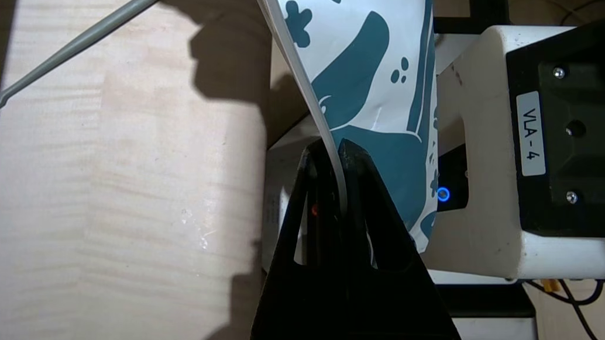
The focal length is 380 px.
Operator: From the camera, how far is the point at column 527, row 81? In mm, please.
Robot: 182 millimetres
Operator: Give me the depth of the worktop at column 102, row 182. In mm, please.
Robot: 291 millimetres
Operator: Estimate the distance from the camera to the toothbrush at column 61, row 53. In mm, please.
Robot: 298 millimetres
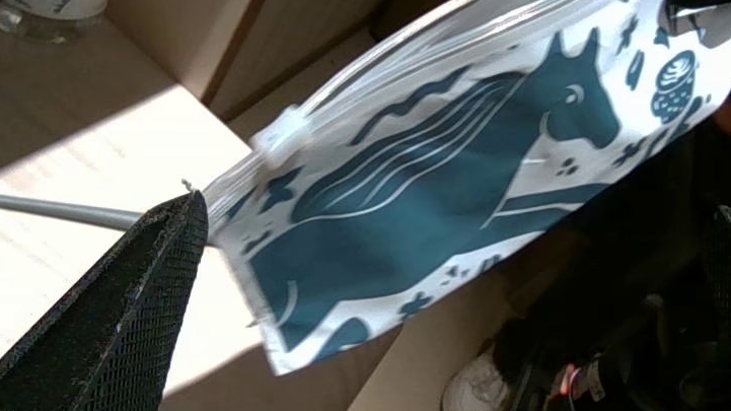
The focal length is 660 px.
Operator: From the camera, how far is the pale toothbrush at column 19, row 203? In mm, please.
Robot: 316 millimetres
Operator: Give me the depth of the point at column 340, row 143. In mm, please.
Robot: 153 millimetres
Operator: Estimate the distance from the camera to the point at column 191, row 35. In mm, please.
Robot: 402 millimetres
